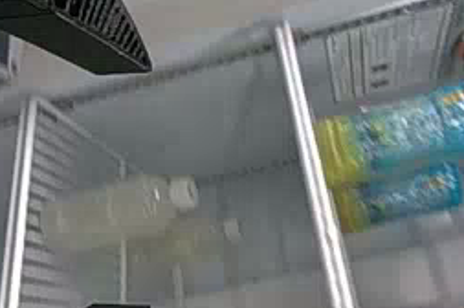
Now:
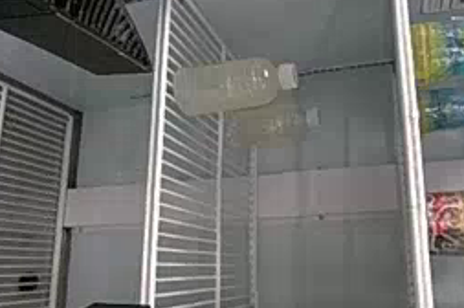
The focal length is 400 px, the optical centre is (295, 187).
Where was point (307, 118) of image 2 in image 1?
[225, 230]
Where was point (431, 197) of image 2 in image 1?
out of view
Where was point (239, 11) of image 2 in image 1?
[131, 122]
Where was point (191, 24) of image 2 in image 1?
[70, 143]
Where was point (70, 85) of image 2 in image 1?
out of view
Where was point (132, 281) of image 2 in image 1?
out of view
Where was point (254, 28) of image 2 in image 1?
[153, 137]
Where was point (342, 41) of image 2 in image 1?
[257, 139]
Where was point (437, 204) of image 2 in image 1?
out of view
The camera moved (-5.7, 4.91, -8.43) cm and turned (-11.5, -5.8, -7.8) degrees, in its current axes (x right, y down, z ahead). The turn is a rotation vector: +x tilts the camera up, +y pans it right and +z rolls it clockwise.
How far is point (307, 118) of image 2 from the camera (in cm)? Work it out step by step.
Match in image 1: (225, 230)
Lens distortion: small
With the camera's turn undone = (225, 230) rotated by (11.5, 5.8, 7.8) degrees = (266, 143)
Parallax in x = 266 - 307 = -41 px
Pixels from centre = 266 - 295 = -29 px
Depth = (focal length · move right - pixels from centre · move ahead) / parallax = (400 · (-5.7) - (-29) · (-8.43)) / (-41) = (-2280 - 244.47) / (-41) = -2524.47 / (-41) = 61.6 cm
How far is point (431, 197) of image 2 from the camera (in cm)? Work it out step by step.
Match in image 1: out of view, so can't triangulate
Depth by eye ≈ 39.9 cm
